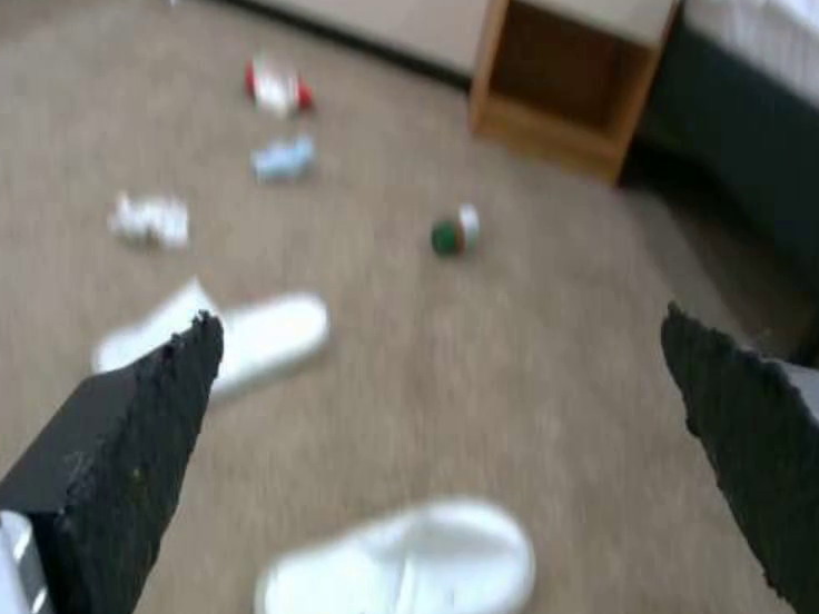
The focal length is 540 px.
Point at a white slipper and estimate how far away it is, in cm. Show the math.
Pixel: (440, 571)
Edge pixels: (255, 609), (533, 552)
Span in pixels = √((533 − 255)² + (609 − 552)²) = 284 px
Real span ≈ 26.1 cm
Distance = focal length × real span ÷ span in pixels = 540 × 26.1 ÷ 284 = 49.6 cm
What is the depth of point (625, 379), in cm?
83.2
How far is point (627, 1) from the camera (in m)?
1.25
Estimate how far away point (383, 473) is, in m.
0.59
